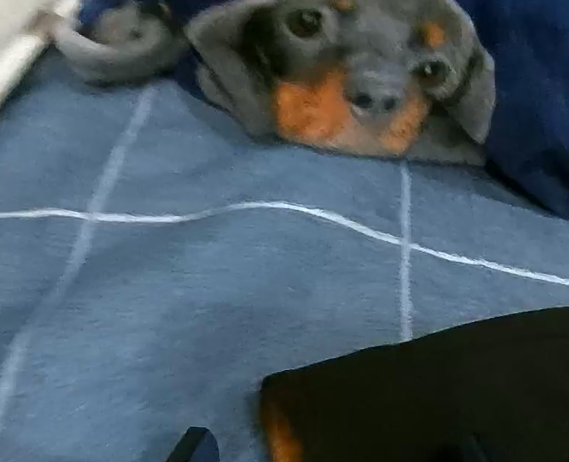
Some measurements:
Hey, which is nearer the camera, the spot at (282,433) or the spot at (524,260)? Use a full sentence. Answer: Out of the spot at (282,433) and the spot at (524,260), closest to the camera is the spot at (282,433).
When you look at this photo, can you tell me which of the two, the spot at (109,47) or the spot at (353,255), is positioned farther away from the camera that took it? Use a full sentence. Answer: Of the pair the spot at (109,47) and the spot at (353,255), the one farther out is the spot at (109,47).
The spot at (209,276) is how far from the camera? Use a full sentence. Answer: The camera depth at the spot at (209,276) is 0.146 metres.
Please tell me the depth of the spot at (261,218) as seen from the camera. Use a full sentence. Answer: From the lens, the spot at (261,218) is about 0.164 metres away.
If I drew a straight line from the spot at (209,276) to the spot at (261,218), how long would it be? Use a full sentence. Answer: Going straight from the spot at (209,276) to the spot at (261,218) covers 0.031 metres.
Say the depth of the spot at (546,49). Use a full sentence. Answer: The camera depth at the spot at (546,49) is 0.158 metres.
